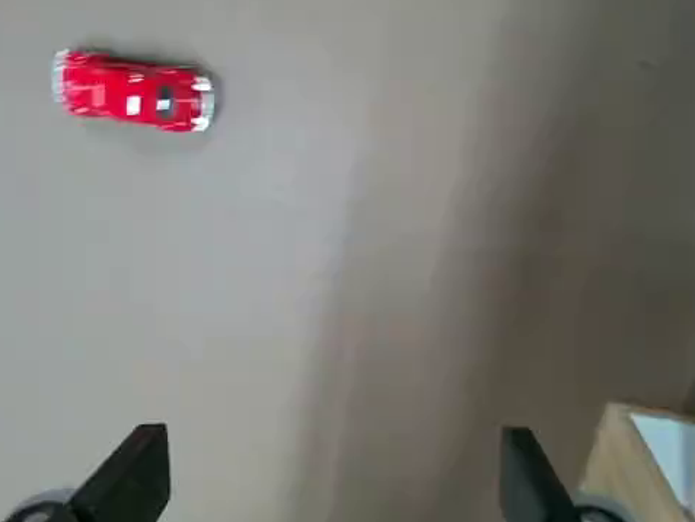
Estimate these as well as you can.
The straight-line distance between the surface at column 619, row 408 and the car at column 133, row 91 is 450 mm.
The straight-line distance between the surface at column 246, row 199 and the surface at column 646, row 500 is 364 mm.
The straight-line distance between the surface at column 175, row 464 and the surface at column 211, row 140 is 311 mm.
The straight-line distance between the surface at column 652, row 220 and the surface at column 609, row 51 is 126 mm.
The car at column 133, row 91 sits 395 mm from the camera.
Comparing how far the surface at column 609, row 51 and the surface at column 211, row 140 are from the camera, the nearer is the surface at column 609, row 51.
